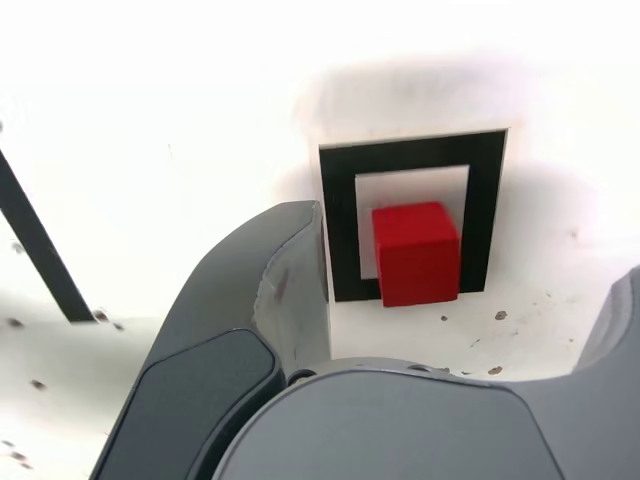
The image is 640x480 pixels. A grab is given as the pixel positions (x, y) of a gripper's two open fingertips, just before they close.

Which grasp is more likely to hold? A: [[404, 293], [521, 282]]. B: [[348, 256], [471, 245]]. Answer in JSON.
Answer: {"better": "B", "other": "slips"}

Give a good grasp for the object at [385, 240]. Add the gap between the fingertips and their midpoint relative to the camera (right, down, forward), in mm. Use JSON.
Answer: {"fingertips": [[355, 250], [464, 237]], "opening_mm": 62, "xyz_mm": [53, 2, 224]}

